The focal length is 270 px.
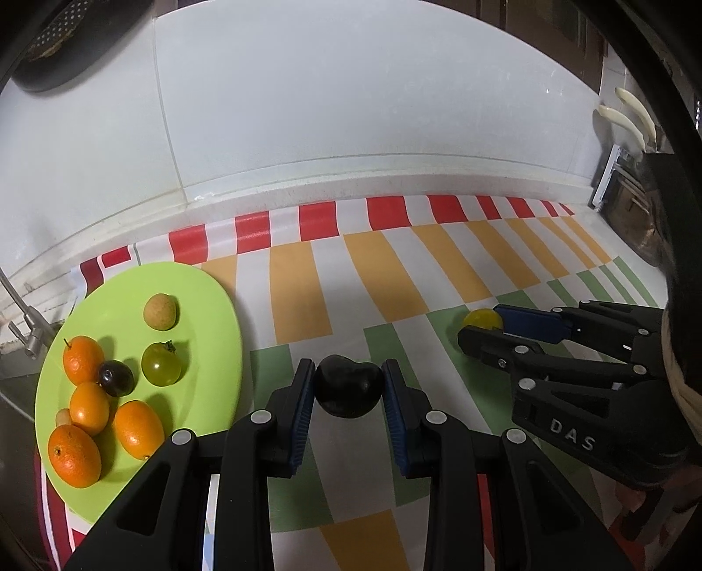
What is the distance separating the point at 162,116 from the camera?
0.509ft

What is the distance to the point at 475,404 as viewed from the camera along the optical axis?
14.4 centimetres

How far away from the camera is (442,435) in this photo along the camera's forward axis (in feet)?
0.228

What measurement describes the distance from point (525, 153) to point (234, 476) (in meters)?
0.450

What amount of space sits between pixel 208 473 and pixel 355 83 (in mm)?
287

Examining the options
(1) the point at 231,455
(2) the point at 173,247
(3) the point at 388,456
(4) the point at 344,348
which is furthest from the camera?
(2) the point at 173,247

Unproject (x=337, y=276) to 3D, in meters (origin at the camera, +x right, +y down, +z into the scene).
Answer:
(-0.009, -0.017, 0.215)

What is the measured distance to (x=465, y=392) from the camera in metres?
0.150

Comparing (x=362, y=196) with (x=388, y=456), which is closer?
(x=388, y=456)

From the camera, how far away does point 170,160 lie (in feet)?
0.621

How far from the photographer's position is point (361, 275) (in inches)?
8.56

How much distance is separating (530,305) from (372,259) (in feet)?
0.485

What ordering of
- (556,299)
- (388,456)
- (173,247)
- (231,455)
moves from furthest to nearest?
(173,247) → (556,299) → (388,456) → (231,455)

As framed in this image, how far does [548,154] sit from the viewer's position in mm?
295

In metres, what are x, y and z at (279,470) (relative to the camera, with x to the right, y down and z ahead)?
(-0.020, 0.051, 0.066)

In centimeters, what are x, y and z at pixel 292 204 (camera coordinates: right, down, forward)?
(-5.4, -9.2, 25.2)

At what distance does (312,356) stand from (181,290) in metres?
0.117

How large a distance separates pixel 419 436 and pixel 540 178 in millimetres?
433

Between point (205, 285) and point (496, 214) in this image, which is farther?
point (496, 214)

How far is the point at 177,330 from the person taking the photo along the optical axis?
0.554ft

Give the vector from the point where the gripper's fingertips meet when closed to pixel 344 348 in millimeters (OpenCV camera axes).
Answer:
(-2, -2, 41)

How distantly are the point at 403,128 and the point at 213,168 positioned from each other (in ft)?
0.641

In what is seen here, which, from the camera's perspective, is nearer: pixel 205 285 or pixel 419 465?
pixel 419 465

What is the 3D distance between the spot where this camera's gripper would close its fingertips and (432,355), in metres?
0.067

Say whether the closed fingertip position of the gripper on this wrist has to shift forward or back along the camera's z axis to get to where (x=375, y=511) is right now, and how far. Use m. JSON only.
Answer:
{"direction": "back", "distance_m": 0.026}

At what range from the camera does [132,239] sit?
0.690ft

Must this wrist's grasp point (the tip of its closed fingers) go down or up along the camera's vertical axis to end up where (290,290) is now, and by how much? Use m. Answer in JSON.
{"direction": "up", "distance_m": 0.041}
